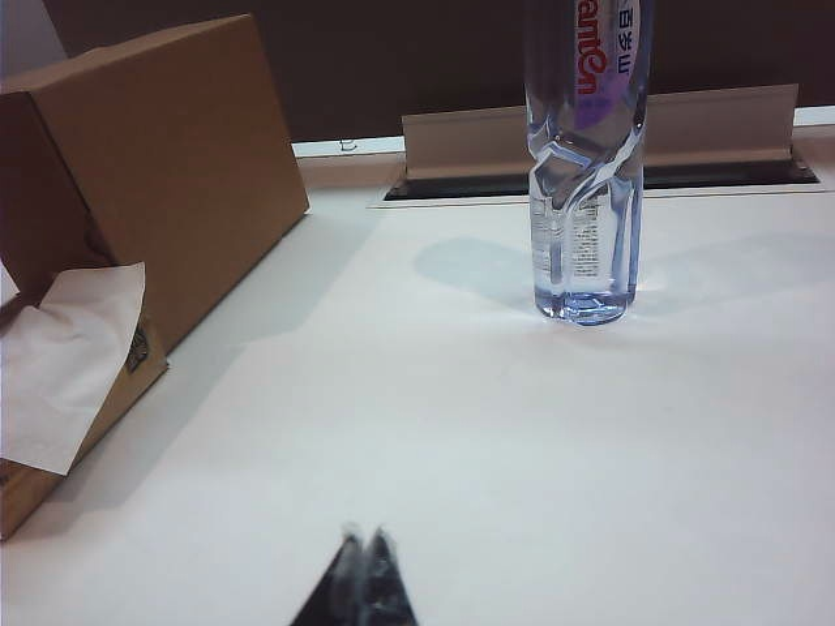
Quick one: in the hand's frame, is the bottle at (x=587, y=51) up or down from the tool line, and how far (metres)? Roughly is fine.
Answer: 0.04 up
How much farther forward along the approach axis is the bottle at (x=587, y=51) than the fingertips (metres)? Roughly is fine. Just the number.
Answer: 0.24
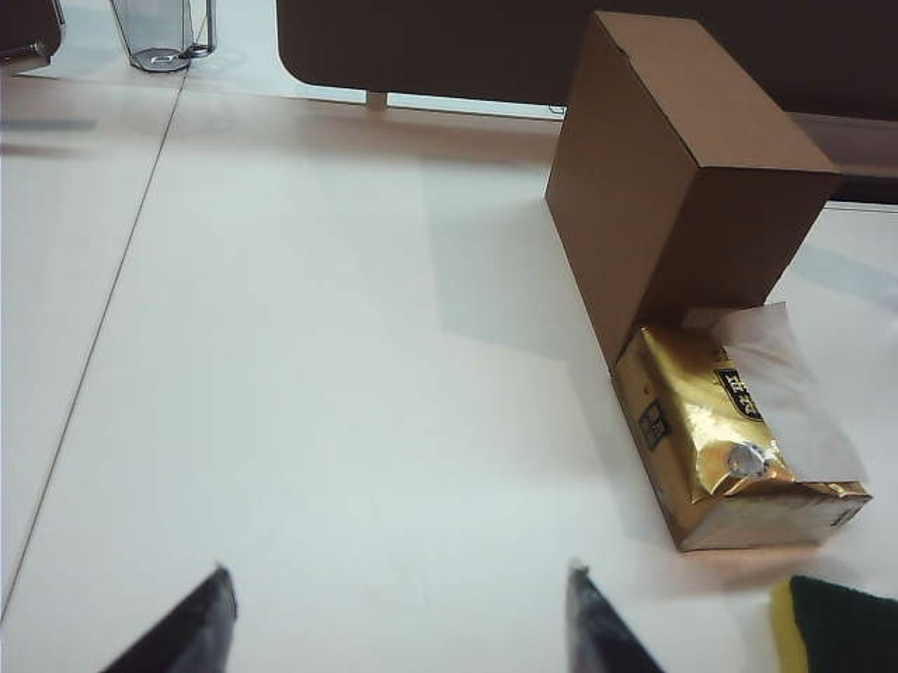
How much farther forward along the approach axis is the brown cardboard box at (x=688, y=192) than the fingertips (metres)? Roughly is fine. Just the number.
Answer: 0.30
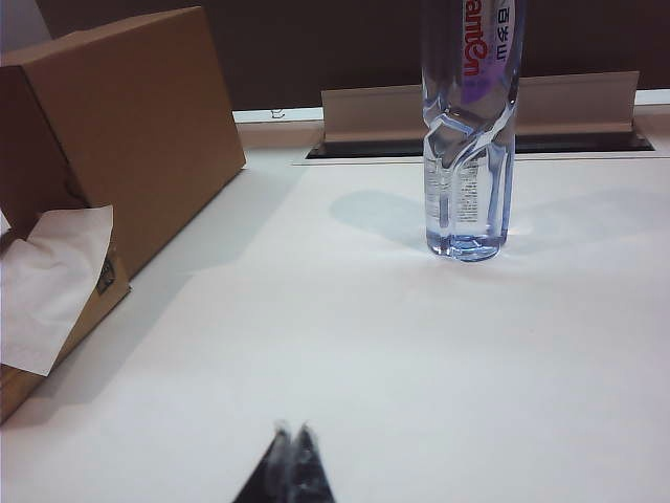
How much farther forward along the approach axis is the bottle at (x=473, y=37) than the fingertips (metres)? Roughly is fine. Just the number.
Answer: 0.24
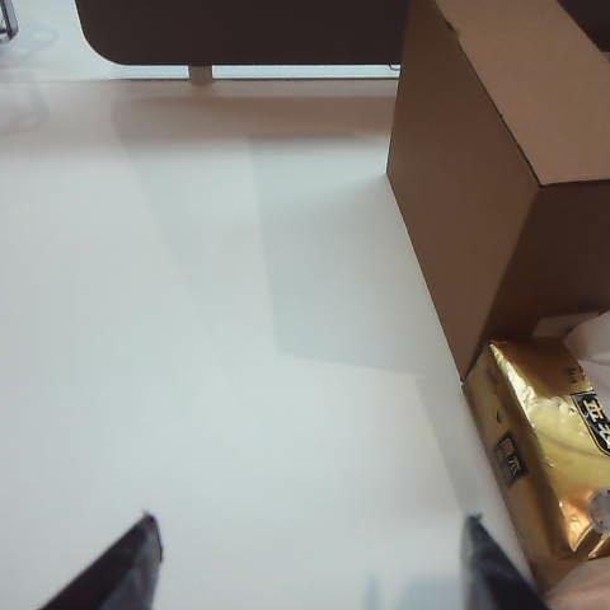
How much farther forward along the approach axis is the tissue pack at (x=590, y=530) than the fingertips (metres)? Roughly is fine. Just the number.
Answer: 0.13
